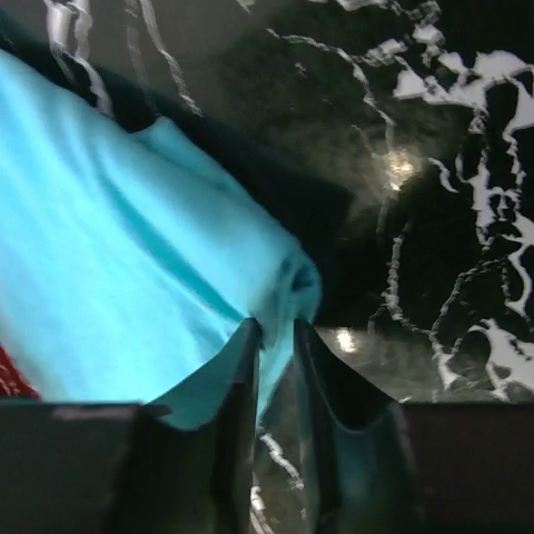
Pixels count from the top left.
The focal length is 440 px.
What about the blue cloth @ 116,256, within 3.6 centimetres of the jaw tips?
No.

